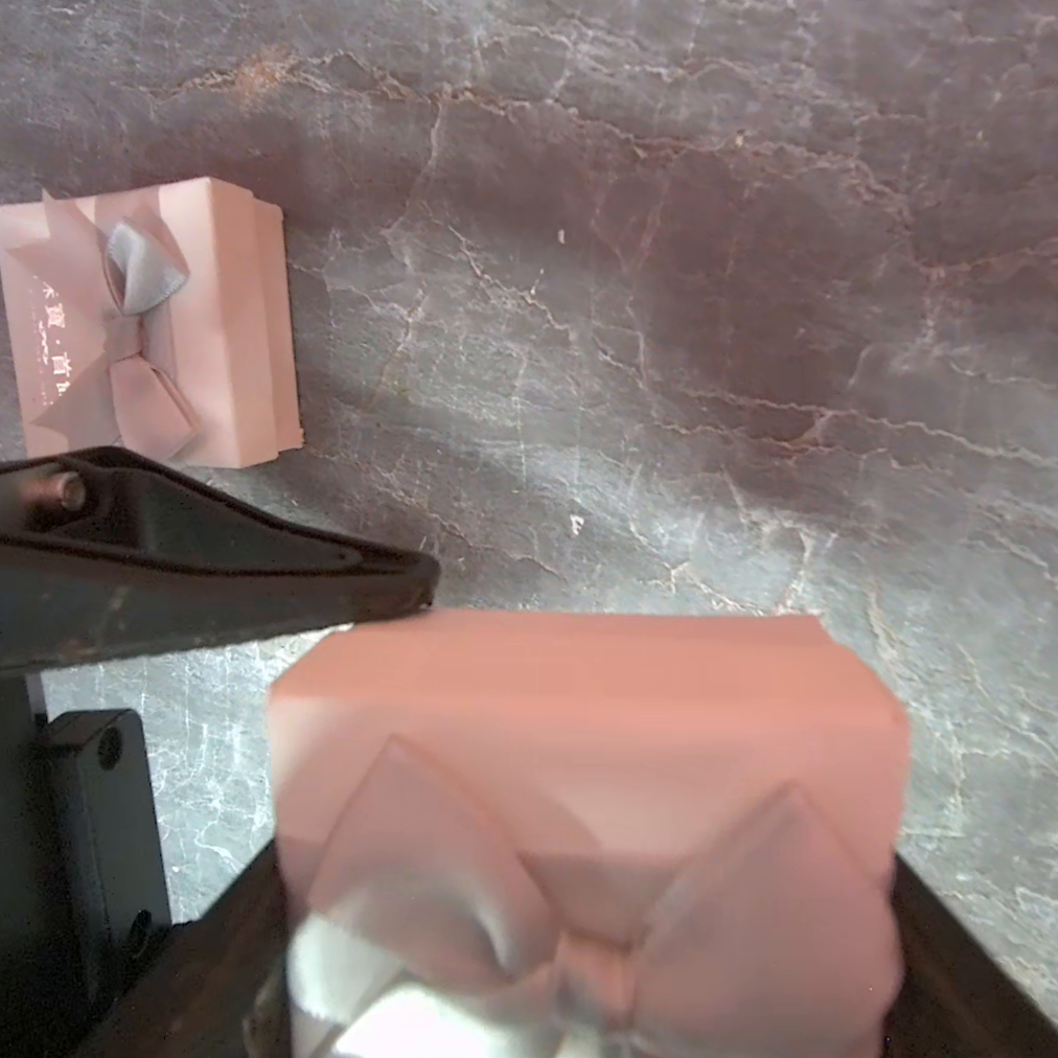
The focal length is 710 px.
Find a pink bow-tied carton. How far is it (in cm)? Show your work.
Pixel: (589, 807)
Opposite edges: (279, 861), (893, 861)
Apparent span = 893 - 279 = 614 px
Real span ≈ 6.9 cm
Distance = focal length * real span / apparent span = 710 * 6.9 / 614 = 8.0 cm
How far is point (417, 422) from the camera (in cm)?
22.3
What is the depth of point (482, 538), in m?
0.224
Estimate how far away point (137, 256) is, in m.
0.189
